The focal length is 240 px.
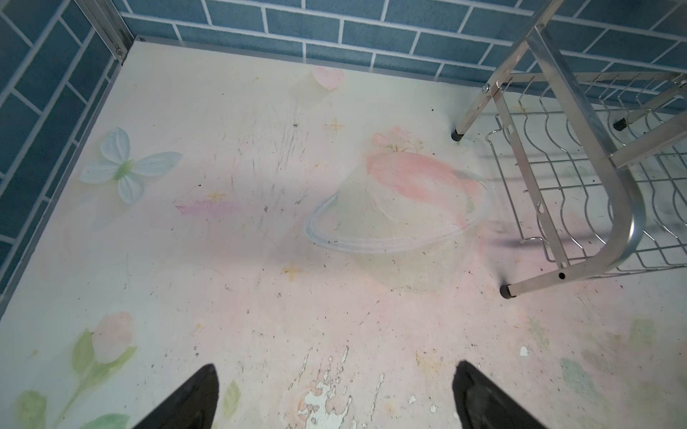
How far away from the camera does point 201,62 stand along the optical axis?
1.276 feet

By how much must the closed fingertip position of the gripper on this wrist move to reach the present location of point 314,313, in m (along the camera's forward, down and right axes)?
(0.177, 0.038, -0.024)

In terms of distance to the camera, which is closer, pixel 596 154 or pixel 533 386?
pixel 596 154

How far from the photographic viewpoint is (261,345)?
0.26m

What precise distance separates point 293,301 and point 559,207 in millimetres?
396

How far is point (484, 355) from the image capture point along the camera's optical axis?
0.27 meters

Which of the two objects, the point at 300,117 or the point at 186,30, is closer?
the point at 300,117

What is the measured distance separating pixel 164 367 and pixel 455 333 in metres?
0.31

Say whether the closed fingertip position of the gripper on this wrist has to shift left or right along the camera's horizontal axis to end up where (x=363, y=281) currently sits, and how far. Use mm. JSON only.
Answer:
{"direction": "right", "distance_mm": 33}

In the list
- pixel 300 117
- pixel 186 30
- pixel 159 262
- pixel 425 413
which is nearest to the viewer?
pixel 425 413

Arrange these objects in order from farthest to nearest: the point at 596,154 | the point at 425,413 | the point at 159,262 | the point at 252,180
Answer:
the point at 252,180
the point at 159,262
the point at 425,413
the point at 596,154

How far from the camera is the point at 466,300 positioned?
0.29 m

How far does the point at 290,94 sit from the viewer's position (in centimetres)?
37.9

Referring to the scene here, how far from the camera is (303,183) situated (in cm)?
32.5

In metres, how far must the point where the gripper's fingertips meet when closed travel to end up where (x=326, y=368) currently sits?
0.18

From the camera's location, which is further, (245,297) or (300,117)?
(300,117)

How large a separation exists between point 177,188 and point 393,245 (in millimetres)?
285

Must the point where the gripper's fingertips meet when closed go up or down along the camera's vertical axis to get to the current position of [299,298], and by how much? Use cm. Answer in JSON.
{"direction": "down", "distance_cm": 2.3}

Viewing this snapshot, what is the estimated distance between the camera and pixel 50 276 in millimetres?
261

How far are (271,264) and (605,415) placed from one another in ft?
1.33

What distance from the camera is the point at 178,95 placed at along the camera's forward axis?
360mm

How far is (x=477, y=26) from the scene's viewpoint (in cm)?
37.2

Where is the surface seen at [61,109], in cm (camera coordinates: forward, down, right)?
(33.6, -15.8, -38.2)

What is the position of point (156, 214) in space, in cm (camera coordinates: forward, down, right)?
(29.4, -1.8, -21.9)

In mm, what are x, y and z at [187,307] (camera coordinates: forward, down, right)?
(263, 79, -162)

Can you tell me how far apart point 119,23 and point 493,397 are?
61.4 cm

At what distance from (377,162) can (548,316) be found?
28.2 centimetres
